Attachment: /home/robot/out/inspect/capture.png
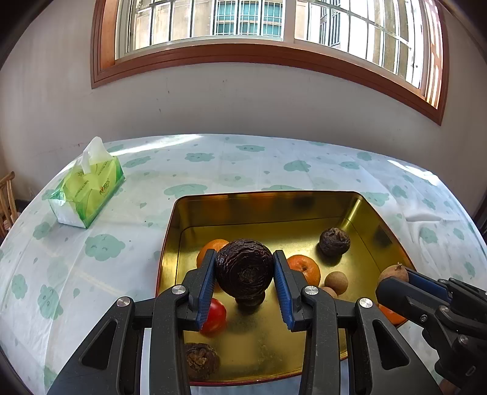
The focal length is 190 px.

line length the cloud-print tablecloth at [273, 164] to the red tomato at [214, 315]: 12.1 inches.
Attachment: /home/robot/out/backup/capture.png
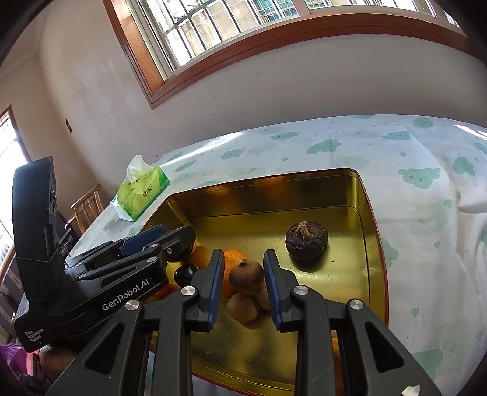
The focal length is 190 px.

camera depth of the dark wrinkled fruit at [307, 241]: 5.6 inches.
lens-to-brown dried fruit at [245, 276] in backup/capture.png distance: 4.9 inches.
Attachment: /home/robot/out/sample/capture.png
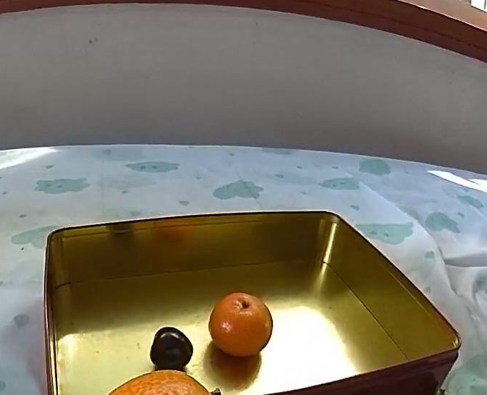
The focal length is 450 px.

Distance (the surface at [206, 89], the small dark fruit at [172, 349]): 22.2 inches.
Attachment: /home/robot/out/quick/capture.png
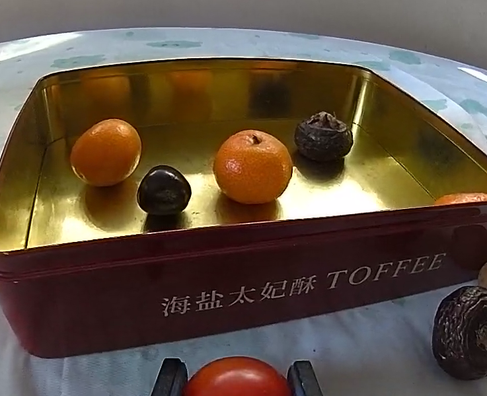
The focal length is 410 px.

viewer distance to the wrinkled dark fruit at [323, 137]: 9.8 inches.
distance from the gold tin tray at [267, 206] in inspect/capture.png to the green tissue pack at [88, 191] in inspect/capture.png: 10.2 inches.
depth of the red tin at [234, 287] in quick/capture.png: 5.2 inches.
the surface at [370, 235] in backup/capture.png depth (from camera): 4.5 inches.
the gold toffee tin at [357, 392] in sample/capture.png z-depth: 8.1 inches.
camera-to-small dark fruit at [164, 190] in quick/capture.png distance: 7.4 inches.
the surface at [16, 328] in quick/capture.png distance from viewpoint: 4.7 inches.
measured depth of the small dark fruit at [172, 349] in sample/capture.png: 9.6 inches.
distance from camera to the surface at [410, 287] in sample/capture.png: 11.4 inches.
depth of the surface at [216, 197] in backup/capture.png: 8.8 inches.
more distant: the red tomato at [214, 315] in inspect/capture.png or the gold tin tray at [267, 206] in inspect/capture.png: The gold tin tray.
